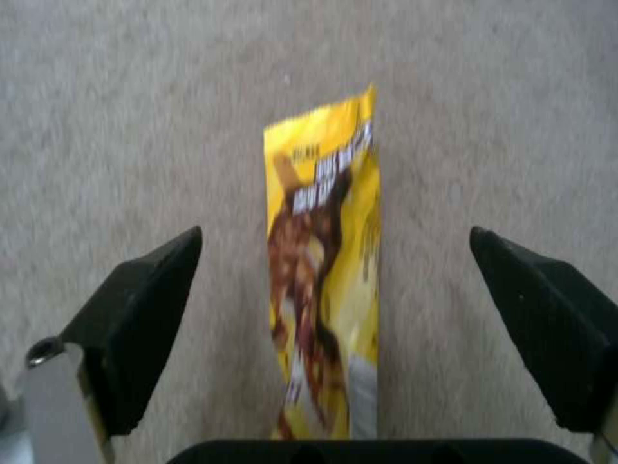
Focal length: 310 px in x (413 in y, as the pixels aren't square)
From the camera, how far is the point at (x=253, y=46) (cm)? Just the number.
19.5
What's the camera's distance to the point at (x=67, y=169) (cm)? Just the number.
15.8
Which is nearer in depth, the point at (x=77, y=121) or the point at (x=427, y=93)?
point at (x=77, y=121)
I need to know: is the point at (x=239, y=212) nearer the camera than the point at (x=159, y=437) is?
No.
Compute the depth of the point at (x=509, y=162) in camera coordinates. Use cm. Just the number.
19.0
Taking depth into account, what's the distance between the point at (x=239, y=212) and the point at (x=67, y=169) (cm)? Just the number.
8.8
